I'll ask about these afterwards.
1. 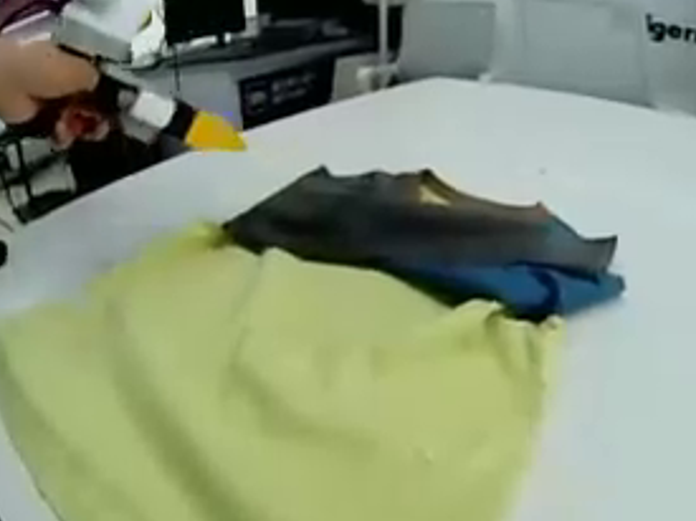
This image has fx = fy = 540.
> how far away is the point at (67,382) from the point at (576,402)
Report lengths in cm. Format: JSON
{"result_cm": 29.3}
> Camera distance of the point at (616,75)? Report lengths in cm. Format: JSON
{"result_cm": 141.1}
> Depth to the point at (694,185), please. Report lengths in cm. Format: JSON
{"result_cm": 54.2}
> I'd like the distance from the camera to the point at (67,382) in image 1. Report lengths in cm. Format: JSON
{"result_cm": 28.9}
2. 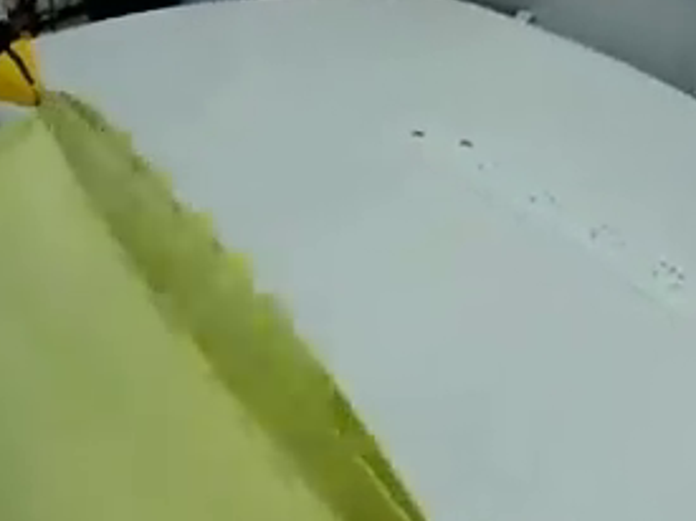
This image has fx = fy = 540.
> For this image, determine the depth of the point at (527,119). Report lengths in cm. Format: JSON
{"result_cm": 41.8}
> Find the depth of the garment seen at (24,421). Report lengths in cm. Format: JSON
{"result_cm": 14.5}
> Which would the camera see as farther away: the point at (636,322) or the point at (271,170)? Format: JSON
{"result": "point at (271,170)"}
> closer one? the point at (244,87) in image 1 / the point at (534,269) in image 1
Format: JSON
{"result": "point at (534,269) in image 1"}
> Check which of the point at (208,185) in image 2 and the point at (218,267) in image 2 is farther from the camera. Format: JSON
{"result": "point at (208,185) in image 2"}
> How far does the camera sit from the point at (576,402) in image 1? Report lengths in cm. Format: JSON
{"result_cm": 25.1}
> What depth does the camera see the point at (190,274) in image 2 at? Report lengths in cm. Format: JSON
{"result_cm": 20.8}
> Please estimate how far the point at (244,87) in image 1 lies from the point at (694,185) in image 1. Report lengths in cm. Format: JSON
{"result_cm": 201.5}
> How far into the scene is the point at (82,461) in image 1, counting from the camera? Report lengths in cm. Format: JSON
{"result_cm": 23.4}
